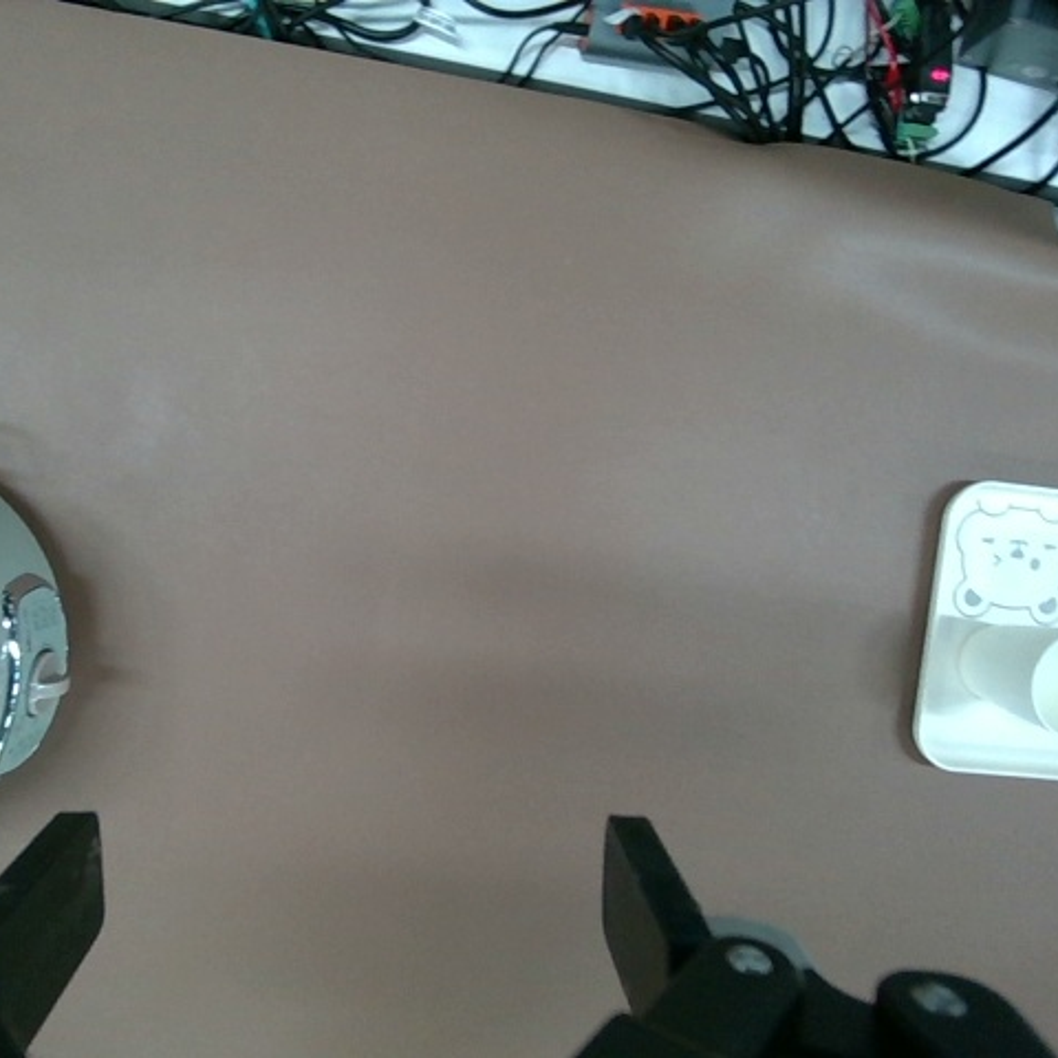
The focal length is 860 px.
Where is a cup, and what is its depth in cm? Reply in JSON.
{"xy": [1043, 673], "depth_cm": 55.9}
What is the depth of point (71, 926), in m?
0.14
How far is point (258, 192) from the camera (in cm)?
58.9
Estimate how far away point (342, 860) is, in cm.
61.9
